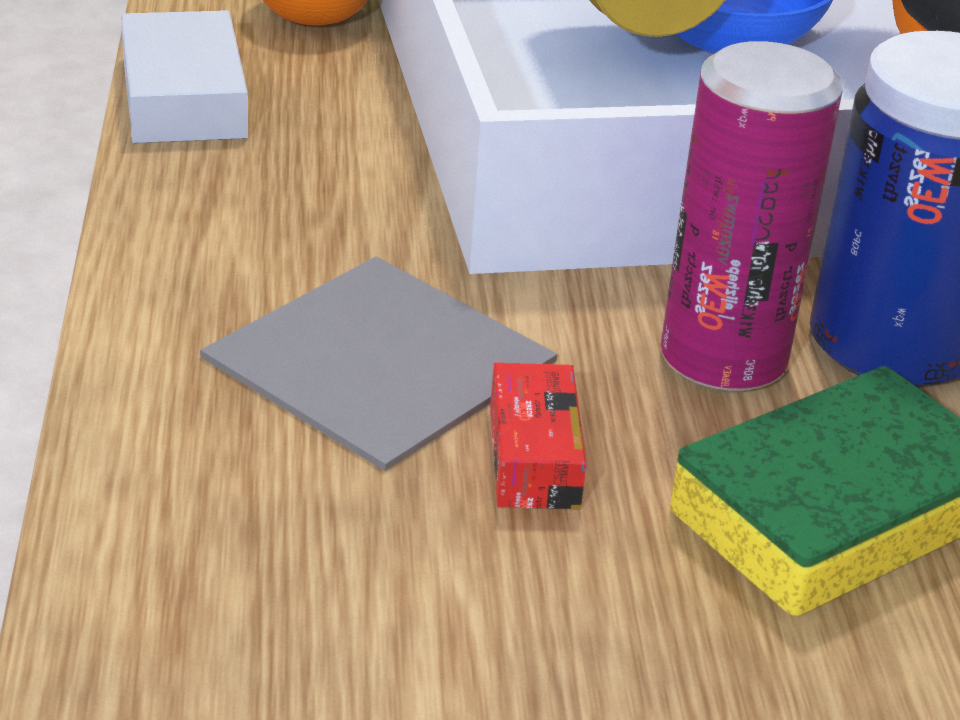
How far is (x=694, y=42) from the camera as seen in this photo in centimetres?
97.7

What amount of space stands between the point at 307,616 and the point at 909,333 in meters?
0.27

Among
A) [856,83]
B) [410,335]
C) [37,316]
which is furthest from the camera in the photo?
[37,316]

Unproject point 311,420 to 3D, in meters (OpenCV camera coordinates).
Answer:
(-0.065, 0.023, 0.705)

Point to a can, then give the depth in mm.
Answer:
(748,213), 689 mm

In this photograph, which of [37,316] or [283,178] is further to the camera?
[37,316]

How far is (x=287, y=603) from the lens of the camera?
2.052 feet

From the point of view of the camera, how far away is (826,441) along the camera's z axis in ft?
2.20

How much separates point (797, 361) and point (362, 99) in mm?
286

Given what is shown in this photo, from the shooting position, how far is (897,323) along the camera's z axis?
729 millimetres

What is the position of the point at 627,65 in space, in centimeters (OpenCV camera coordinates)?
(7.8, -15.6, 97.3)

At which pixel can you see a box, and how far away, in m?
(537, 436), 0.673 m

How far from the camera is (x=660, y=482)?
2.270 feet

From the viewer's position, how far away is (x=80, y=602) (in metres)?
0.62

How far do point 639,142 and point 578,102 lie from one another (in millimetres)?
161

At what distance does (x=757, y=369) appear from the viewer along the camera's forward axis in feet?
2.40

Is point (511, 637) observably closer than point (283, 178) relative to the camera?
Yes

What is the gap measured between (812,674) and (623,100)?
1.331 feet

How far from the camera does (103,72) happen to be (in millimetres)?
2375
